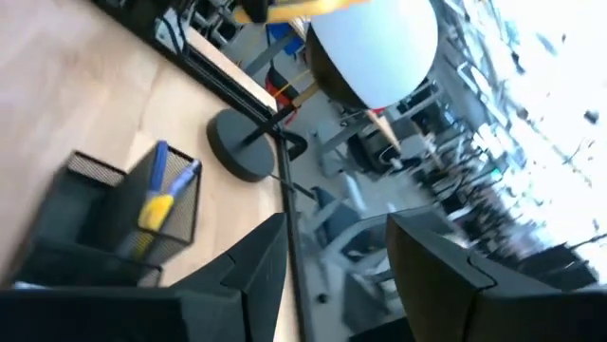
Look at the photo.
> Which has the larger depth value, the surface at (x=494, y=38) or the surface at (x=399, y=307)?
The surface at (x=494, y=38), it's more distant.
> Of the two, the surface at (x=259, y=69) and the surface at (x=308, y=52), which one is farther back?
The surface at (x=259, y=69) is deeper.
> Between the surface at (x=254, y=68) and the surface at (x=332, y=308), which is nearer the lens?
The surface at (x=332, y=308), I think.
> In this picture, how far from the camera is the surface at (x=605, y=190)?
Close to 369 cm.
> Checking: how far is the surface at (x=494, y=38) from the surface at (x=332, y=308)?
roughly 460 cm
